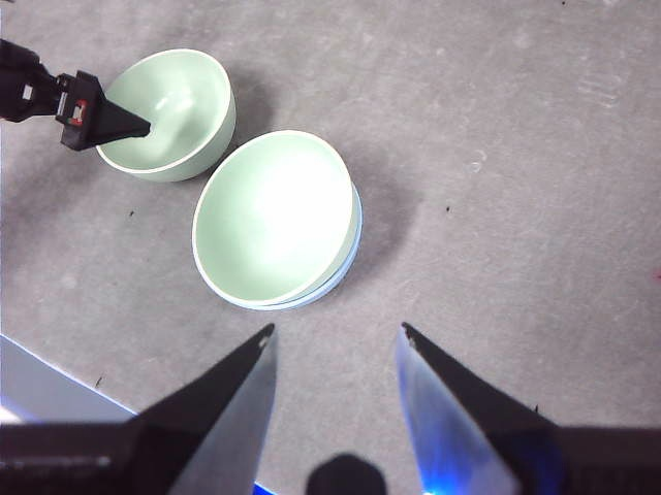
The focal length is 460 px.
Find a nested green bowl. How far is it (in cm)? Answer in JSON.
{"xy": [274, 217], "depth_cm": 40.9}
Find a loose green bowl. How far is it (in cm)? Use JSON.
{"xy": [170, 114], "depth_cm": 48.0}
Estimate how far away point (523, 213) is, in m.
0.37
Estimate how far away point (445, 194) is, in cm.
39.5
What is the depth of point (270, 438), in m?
0.35
